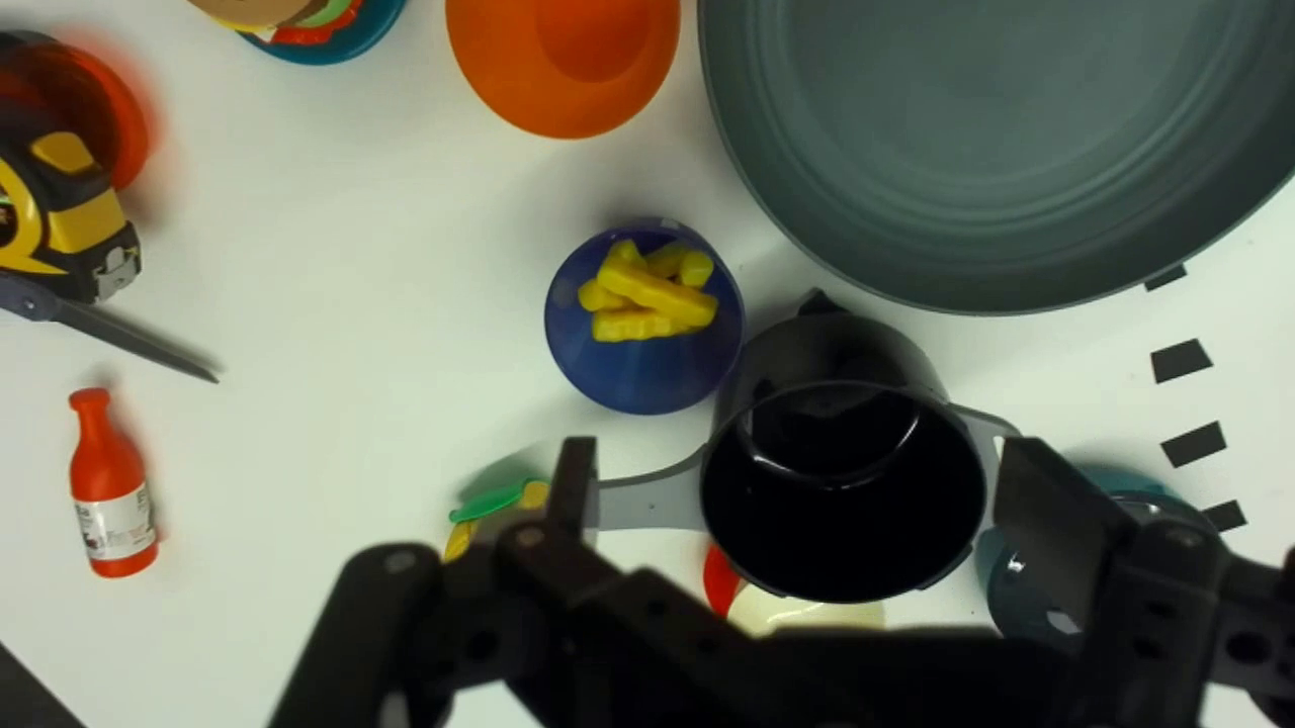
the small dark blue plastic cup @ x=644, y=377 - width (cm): 8.7
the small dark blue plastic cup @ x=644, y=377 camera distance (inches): 13.7
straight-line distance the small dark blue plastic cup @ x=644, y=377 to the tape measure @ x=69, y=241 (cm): 24.7
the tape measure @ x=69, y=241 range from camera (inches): 12.1
